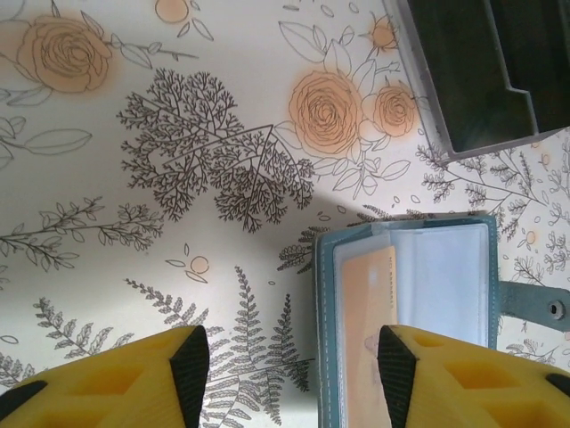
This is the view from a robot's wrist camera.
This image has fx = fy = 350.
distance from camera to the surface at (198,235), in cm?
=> 14.3 centimetres
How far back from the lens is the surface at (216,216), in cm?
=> 14.6 centimetres
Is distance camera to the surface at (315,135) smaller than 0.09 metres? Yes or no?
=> no
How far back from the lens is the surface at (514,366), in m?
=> 0.066 metres
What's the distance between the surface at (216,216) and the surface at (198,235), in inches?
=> 0.4 inches
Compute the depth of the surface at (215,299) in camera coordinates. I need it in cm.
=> 14.7 centimetres
